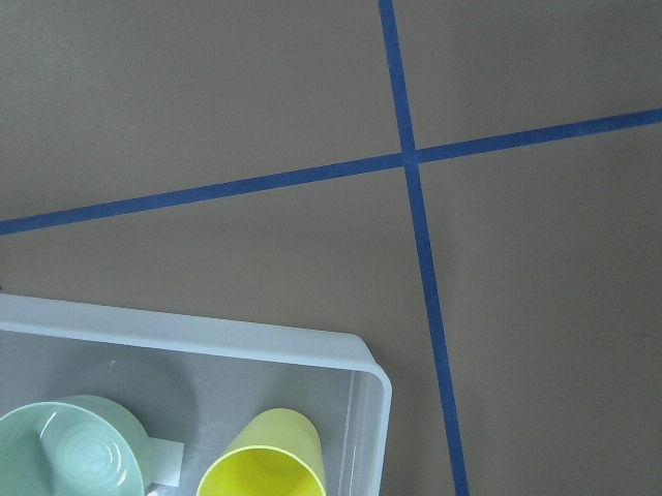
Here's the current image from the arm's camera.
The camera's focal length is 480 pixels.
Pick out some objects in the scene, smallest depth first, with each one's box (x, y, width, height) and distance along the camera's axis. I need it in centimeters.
yellow plastic cup: [197, 408, 129, 88]; 35.3 cm
white plastic bin: [0, 295, 391, 201]; 35.8 cm
light green cup: [0, 396, 153, 100]; 36.4 cm

